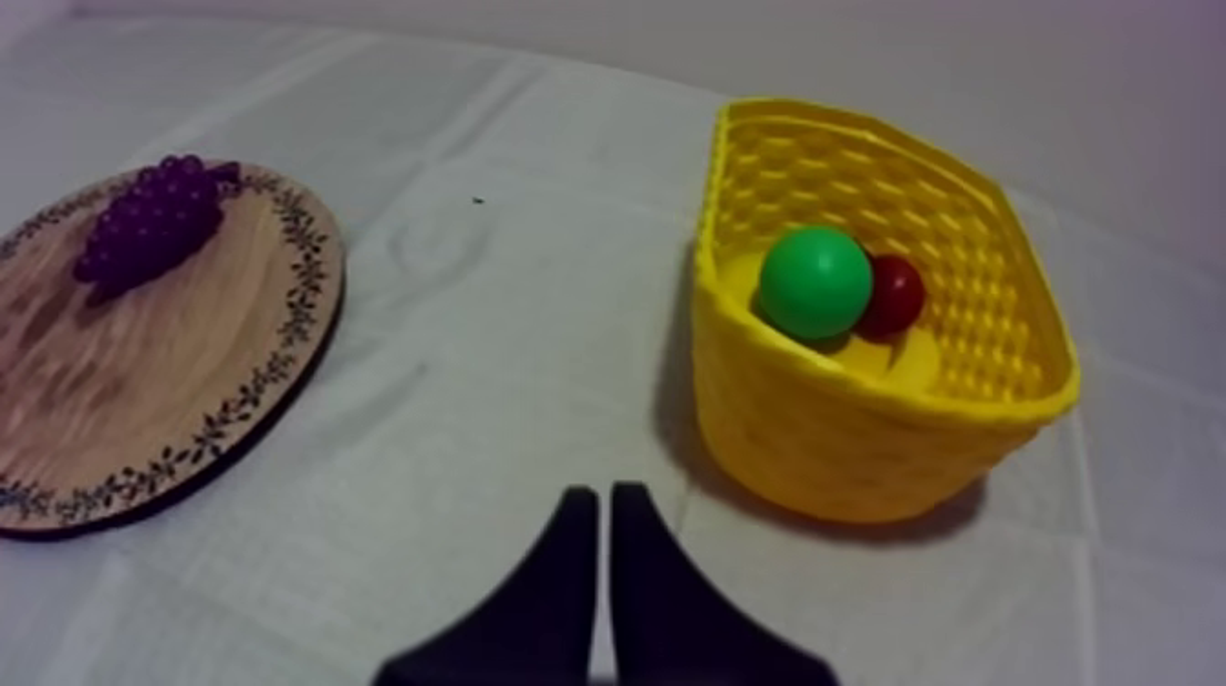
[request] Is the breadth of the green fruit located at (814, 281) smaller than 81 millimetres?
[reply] Yes.
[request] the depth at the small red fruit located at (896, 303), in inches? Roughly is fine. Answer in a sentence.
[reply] The estimated depth of the small red fruit located at (896, 303) from the camera is 15 inches.
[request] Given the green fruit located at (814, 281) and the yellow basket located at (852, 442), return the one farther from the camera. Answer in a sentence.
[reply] As for the green fruit located at (814, 281) and the yellow basket located at (852, 442), the farther away is the green fruit.
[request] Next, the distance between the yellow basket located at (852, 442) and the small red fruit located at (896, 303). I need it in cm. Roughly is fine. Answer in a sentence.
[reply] The yellow basket located at (852, 442) and the small red fruit located at (896, 303) sit about 16 centimetres from each other.
